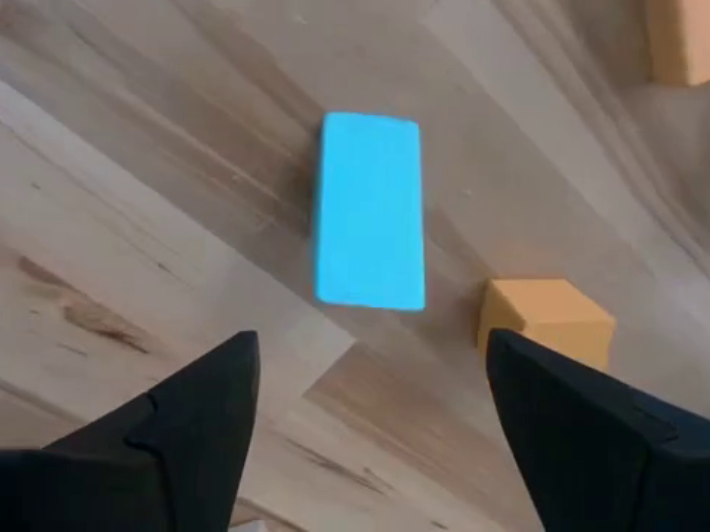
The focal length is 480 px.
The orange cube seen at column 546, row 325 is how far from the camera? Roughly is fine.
0.15 metres.

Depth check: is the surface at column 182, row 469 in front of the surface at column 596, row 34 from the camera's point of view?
Yes.

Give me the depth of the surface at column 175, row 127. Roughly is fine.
0.14 metres.

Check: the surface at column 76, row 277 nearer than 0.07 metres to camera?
No.

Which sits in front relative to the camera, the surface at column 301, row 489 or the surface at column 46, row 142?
The surface at column 46, row 142.

